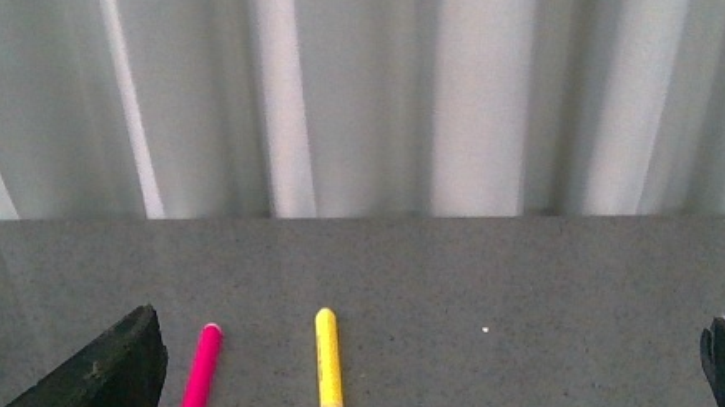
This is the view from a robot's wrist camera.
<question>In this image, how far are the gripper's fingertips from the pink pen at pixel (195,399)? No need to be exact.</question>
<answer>roughly 0.39m</answer>
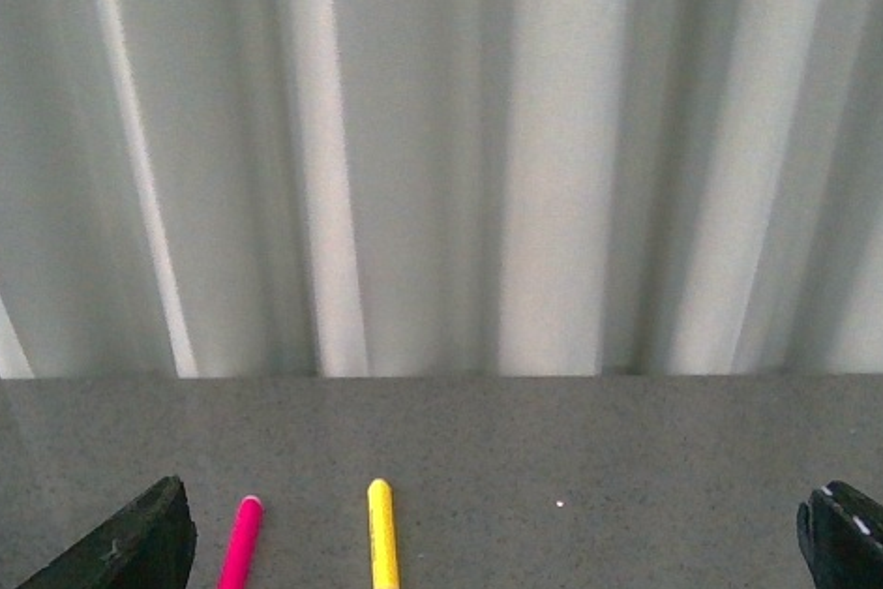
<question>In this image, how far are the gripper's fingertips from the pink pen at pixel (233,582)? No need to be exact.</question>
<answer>roughly 0.39m</answer>
